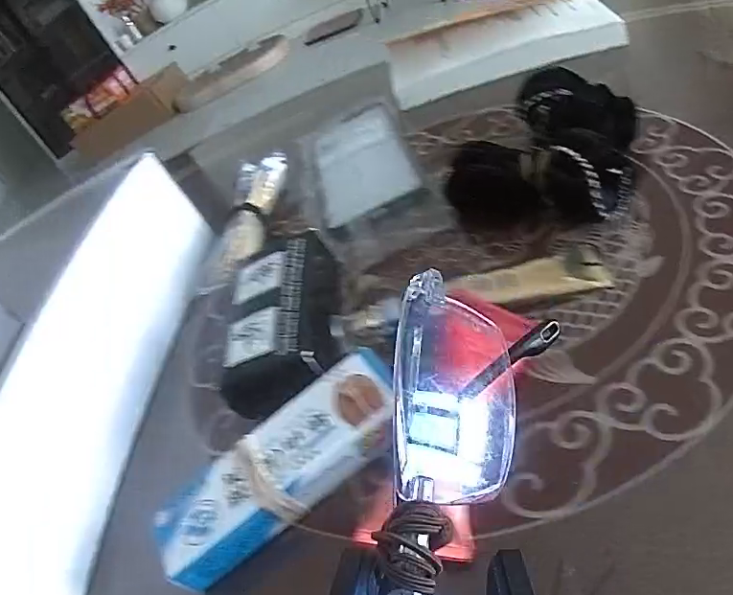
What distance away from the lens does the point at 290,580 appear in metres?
0.237

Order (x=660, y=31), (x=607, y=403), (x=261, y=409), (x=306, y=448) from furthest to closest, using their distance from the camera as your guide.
(x=660, y=31) > (x=261, y=409) > (x=306, y=448) > (x=607, y=403)

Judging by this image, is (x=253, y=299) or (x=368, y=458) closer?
(x=368, y=458)

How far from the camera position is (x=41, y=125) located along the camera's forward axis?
10.196 ft

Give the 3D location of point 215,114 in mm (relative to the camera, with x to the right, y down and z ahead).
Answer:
(-669, -824, 2474)

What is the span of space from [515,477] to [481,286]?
100mm

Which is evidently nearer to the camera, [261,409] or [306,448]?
[306,448]

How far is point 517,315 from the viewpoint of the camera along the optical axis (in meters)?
0.273

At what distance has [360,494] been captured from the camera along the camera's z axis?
0.827 feet

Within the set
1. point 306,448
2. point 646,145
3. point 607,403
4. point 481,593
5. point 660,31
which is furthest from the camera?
point 660,31

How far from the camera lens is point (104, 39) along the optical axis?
2813 mm

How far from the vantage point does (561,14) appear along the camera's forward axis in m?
0.467

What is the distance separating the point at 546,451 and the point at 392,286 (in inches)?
5.64

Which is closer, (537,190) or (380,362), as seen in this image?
(380,362)

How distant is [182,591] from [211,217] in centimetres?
33.8

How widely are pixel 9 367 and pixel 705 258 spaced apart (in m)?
0.369

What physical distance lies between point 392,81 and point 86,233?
11.11 inches

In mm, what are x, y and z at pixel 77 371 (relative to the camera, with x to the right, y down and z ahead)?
(-173, 36, 321)

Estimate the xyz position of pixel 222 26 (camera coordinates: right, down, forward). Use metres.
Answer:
(-0.735, -1.392, 2.710)

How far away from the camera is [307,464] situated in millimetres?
248

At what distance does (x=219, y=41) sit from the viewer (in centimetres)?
277.2

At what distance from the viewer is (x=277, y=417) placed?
0.275 meters

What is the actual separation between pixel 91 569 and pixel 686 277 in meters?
0.361
